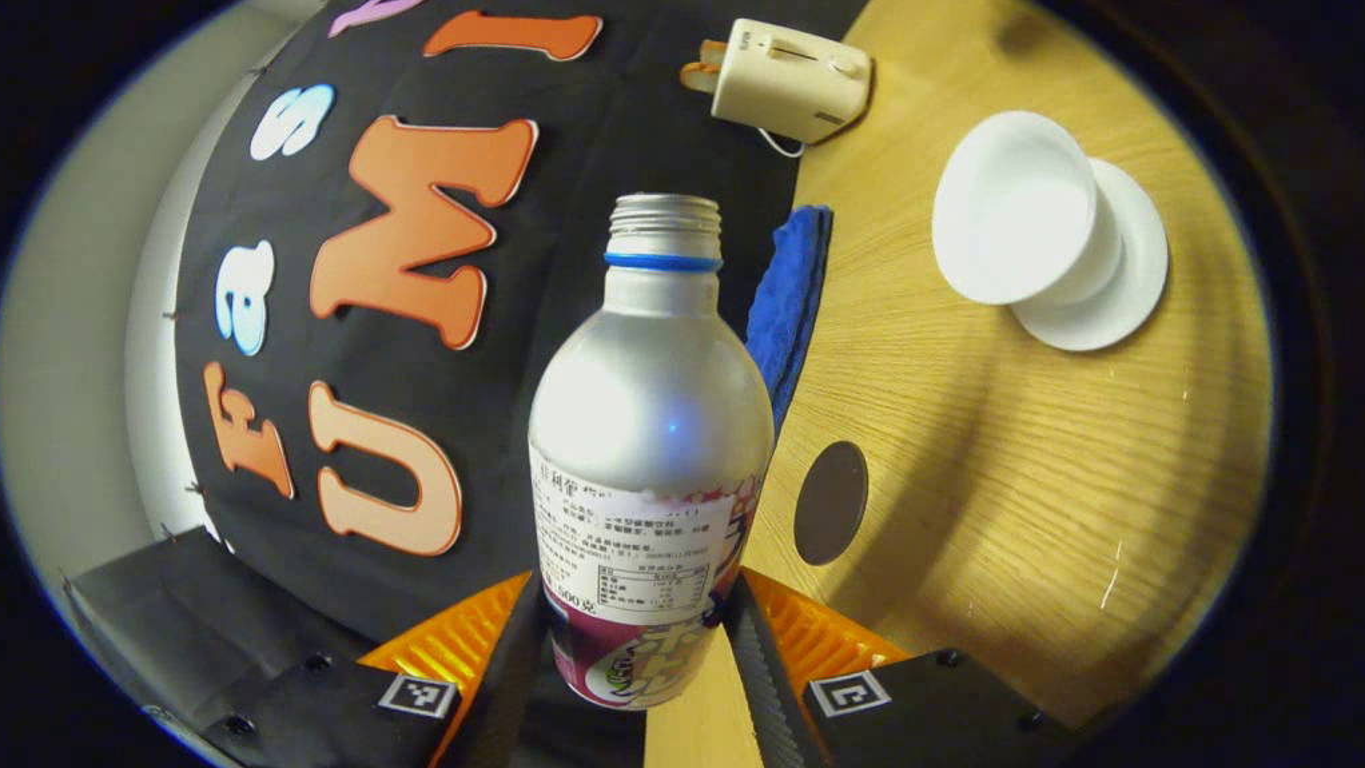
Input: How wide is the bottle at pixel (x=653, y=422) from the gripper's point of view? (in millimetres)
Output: approx. 54 millimeters
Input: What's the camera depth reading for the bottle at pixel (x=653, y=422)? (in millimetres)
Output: approx. 82 millimeters
